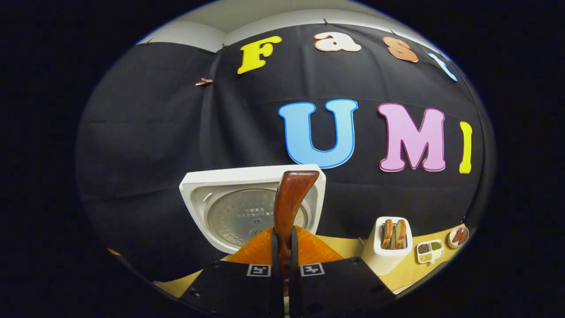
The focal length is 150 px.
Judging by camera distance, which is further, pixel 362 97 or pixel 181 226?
pixel 181 226

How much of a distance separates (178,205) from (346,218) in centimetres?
97.3

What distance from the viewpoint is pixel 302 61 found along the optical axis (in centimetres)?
51.2

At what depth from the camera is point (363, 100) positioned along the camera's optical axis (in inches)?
18.04

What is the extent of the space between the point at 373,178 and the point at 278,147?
1.394 feet

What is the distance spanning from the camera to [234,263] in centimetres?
6.0

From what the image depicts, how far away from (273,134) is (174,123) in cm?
59.7

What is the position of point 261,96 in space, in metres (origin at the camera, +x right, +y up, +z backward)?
(-0.099, 0.334, -0.569)

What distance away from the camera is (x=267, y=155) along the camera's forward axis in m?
0.606

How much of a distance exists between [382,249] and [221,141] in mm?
758

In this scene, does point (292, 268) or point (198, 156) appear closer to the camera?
point (292, 268)

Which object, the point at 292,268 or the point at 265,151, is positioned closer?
the point at 292,268

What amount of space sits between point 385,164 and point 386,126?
0.565 ft

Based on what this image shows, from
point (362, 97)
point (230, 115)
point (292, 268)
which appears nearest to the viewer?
point (292, 268)

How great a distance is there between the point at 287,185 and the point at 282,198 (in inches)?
0.47

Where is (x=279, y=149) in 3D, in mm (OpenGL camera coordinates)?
(-17, 58, -597)

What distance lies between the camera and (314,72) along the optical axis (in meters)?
0.518

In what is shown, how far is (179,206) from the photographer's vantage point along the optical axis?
0.683 meters

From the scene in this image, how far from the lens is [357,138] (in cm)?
49.4

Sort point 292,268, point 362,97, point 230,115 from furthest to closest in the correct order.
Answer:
1. point 230,115
2. point 362,97
3. point 292,268

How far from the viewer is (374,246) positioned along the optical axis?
0.248m

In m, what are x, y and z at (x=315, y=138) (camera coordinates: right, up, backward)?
(0.132, 0.110, -0.554)

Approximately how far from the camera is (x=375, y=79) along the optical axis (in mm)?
407
